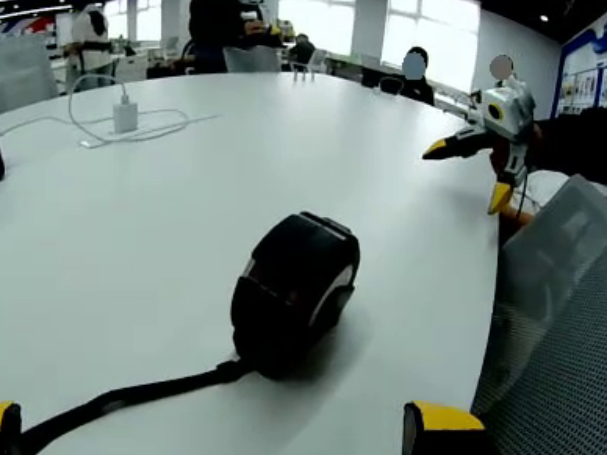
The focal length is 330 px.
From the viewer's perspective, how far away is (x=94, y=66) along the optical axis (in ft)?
7.095

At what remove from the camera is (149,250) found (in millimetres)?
272

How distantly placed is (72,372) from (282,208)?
280 mm

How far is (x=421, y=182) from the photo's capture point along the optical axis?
573 mm

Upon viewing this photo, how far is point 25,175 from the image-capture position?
353 mm

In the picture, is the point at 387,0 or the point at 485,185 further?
the point at 387,0

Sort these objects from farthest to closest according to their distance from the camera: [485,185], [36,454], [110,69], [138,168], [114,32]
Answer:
[114,32]
[110,69]
[485,185]
[138,168]
[36,454]

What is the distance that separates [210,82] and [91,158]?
2.810 feet

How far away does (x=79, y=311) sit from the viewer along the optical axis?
0.196 metres

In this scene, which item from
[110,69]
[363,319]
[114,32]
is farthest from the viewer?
[114,32]

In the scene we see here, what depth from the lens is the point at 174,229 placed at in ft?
1.012

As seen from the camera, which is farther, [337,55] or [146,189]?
[337,55]

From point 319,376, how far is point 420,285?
15.7 cm

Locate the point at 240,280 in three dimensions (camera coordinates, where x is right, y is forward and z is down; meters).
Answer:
(-0.032, 0.166, 0.027)

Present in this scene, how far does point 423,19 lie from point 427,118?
4449 millimetres

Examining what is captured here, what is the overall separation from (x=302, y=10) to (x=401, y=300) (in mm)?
6493

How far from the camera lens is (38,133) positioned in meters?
0.509

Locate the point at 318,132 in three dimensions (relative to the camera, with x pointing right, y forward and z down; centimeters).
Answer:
(3.9, 71.0, -20.8)

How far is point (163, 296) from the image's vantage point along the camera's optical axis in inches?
9.15

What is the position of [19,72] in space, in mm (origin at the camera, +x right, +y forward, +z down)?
(-893, 712, -564)

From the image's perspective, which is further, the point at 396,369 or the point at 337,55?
the point at 337,55

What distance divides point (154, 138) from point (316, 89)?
0.952 m

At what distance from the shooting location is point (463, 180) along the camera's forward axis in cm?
65.5
